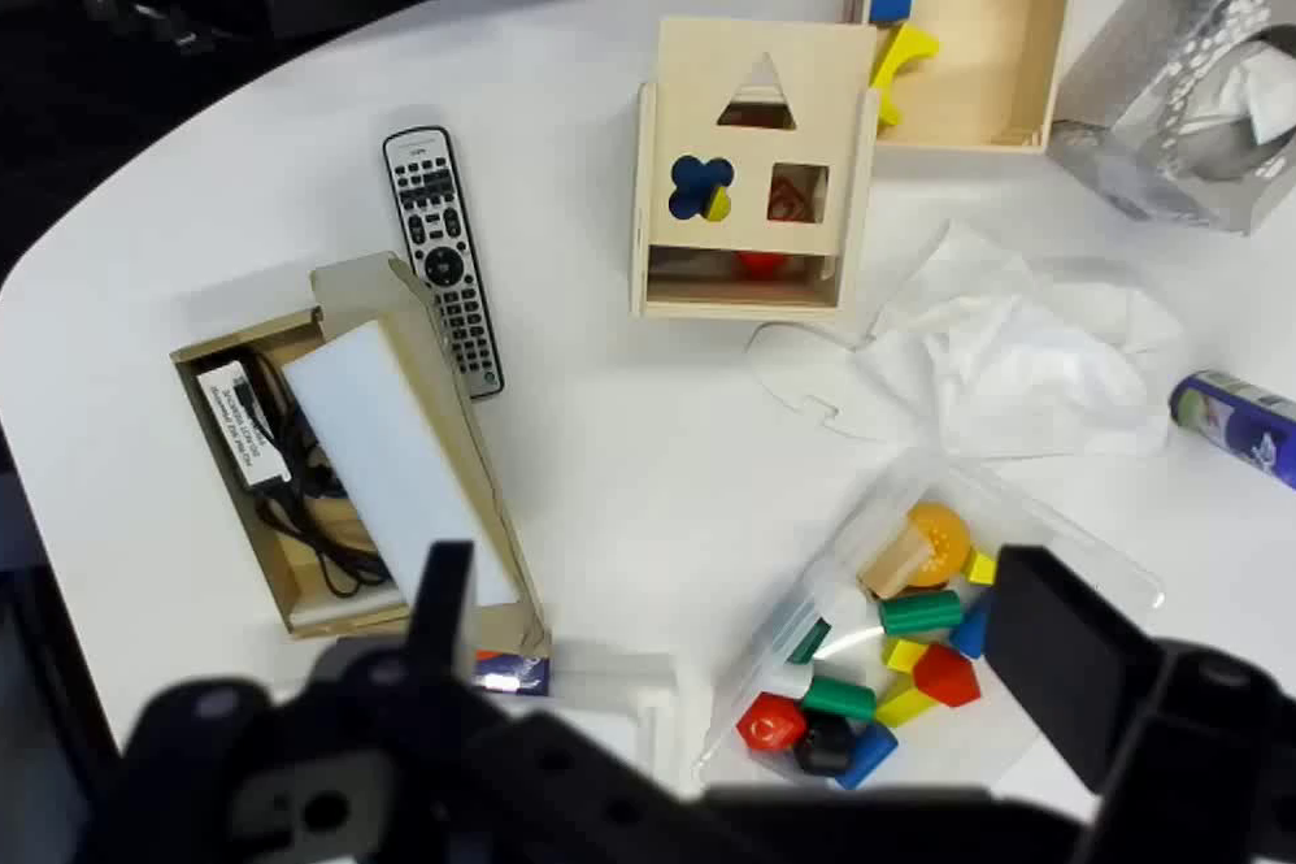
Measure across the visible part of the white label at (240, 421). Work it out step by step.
Physical size: about 10.1 cm
Opposite edges: (217, 368), (267, 480)
Size in the image = sqrt((267 - 217)^2 + (480 - 368)^2) = 123 px
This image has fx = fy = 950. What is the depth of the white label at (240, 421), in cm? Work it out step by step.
Depth = focal length * physical size / size in the image = 950 * 10.1 / 123 = 78.0 cm
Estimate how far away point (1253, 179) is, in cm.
59.4
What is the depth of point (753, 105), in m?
0.606
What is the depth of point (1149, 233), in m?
0.726
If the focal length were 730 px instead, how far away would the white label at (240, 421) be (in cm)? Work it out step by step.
Depth = focal length * physical size / size in the image = 730 * 10.1 / 123 = 59.9 cm
